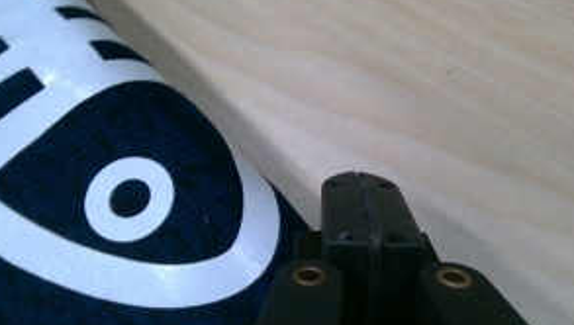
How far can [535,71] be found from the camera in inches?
5.57

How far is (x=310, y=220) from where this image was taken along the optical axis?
0.122 metres

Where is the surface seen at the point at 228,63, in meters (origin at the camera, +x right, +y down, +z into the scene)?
(-0.022, -0.038, 0.167)

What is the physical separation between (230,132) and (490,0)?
0.109m

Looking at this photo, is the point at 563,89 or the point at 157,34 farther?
the point at 157,34

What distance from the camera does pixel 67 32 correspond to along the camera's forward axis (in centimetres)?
15.2

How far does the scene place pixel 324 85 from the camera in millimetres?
155

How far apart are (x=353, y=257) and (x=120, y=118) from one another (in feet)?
0.250

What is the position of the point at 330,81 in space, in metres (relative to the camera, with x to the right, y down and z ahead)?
(0.016, -0.029, 0.155)

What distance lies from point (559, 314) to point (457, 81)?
80mm

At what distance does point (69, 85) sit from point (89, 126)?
0.065 ft

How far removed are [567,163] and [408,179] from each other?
49 mm

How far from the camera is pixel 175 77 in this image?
6.68 inches

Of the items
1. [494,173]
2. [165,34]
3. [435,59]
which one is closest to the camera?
[494,173]

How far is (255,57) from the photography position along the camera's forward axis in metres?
0.166

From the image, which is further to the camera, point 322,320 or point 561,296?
point 561,296

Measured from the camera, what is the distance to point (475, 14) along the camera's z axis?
156mm

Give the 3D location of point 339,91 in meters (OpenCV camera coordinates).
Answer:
(0.019, -0.025, 0.152)

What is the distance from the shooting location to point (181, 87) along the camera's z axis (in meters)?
0.167

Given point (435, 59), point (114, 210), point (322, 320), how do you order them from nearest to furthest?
point (322, 320) < point (114, 210) < point (435, 59)

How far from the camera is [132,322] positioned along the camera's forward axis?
9.3 centimetres

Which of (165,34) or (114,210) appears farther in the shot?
(165,34)
